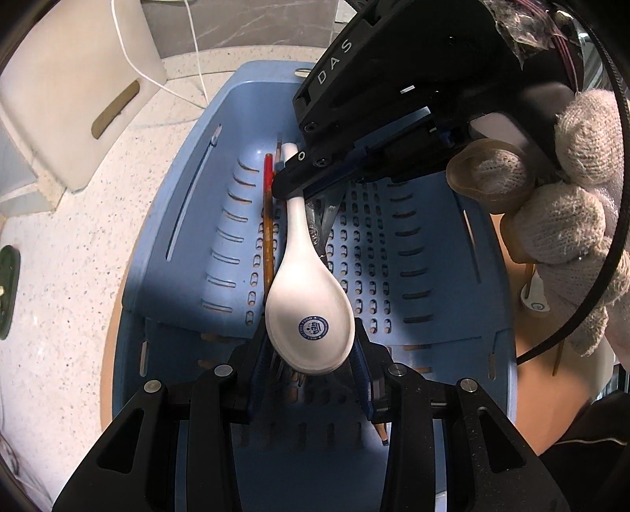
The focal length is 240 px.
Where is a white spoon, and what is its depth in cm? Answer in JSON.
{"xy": [309, 317], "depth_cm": 11.5}
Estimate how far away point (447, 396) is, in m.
0.07
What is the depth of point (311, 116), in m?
0.08
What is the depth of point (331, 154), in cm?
10.9
